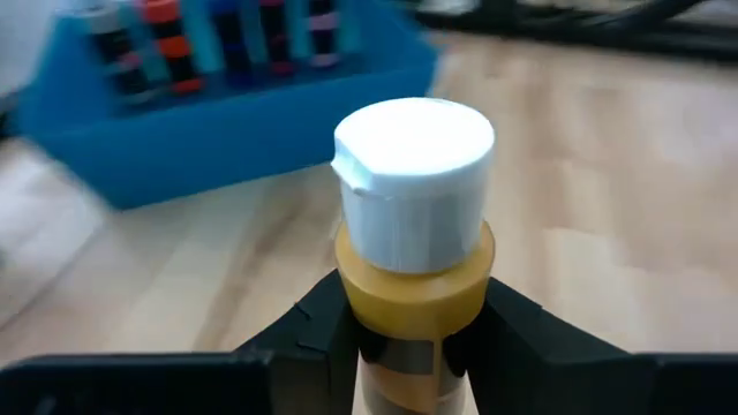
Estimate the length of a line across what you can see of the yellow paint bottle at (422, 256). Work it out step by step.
Actual size ≈ 3.0 cm
Edges: (337, 256), (492, 256)
Size in pixels = 492 - 337 = 155 px
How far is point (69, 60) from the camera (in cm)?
26.6
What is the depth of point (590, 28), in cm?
40.1
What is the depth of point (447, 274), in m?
0.067
